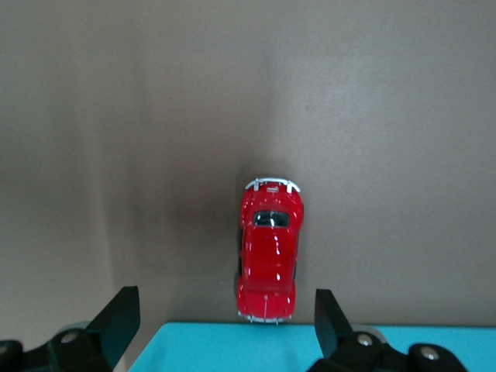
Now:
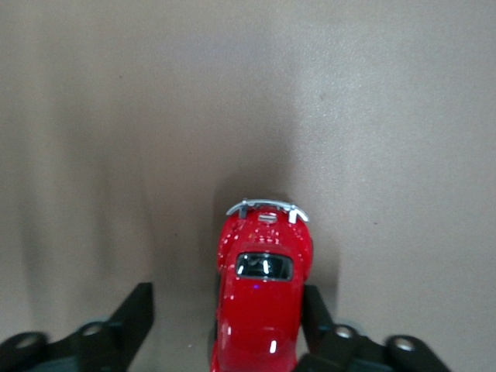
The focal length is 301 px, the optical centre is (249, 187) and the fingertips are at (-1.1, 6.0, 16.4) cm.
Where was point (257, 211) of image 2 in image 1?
[266, 185]
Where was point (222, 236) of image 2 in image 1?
[243, 203]
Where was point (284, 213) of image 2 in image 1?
[284, 186]
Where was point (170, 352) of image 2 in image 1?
[208, 288]
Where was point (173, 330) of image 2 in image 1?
[209, 271]
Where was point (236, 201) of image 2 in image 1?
[251, 179]
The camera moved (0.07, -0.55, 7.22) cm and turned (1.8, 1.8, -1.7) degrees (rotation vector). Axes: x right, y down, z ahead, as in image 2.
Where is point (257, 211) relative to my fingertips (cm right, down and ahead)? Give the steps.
Same point in image 1: (266, 185)
Lens distortion: small
Without the rotation = (266, 185) rotated by (-1.8, -1.8, 1.7) degrees = (256, 195)
Shift in y = 195 - 211 = -16 px
Pixels from centre = 195 - 187 = 8 px
Depth = (focal length · move down - pixels from centre · move ahead) / shift = (301 · (-0.55) - 8 · 7.22) / (-16) = (-165.55 - 57.76) / (-16) = -223.31 / (-16) = 14.0 cm
Right of the camera = (x - centre x) · depth / focal length = (257 - 249) · 14.0 / 301 = 0.4 cm
Down from the camera = (y - centre y) · depth / focal length = (211 - 187) · 14.0 / 301 = 1.1 cm
Offset = (right, down, depth) - fingertips = (0.4, 1.1, 14.0) - (-1.1, 6.0, 16.4) = (1.5, -4.9, -2.4) cm
Is that point where the fingertips would close? no
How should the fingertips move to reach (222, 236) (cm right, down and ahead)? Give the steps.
Same point in image 1: (243, 203)
Lens distortion: small
Without the rotation = (243, 203) rotated by (-1.8, -1.8, 1.7) degrees = (233, 212)
Shift in y = 212 - 236 = -24 px
Pixels from centre = 212 - 187 = 25 px
Depth = (focal length · move down - pixels from centre · move ahead) / shift = (301 · (-0.55) - 25 · 7.22) / (-24) = (-165.55 - 180.5) / (-24) = -346.05 / (-24) = 14.4 cm
Right of the camera = (x - centre x) · depth / focal length = (222 - 249) · 14.4 / 301 = -1.3 cm
Down from the camera = (y - centre y) · depth / focal length = (236 - 187) · 14.4 / 301 = 2.3 cm
Offset = (right, down, depth) - fingertips = (-1.3, 2.3, 14.4) - (-1.1, 6.0, 16.4) = (-0.2, -3.7, -2.0) cm
Is that point where the fingertips would close? no
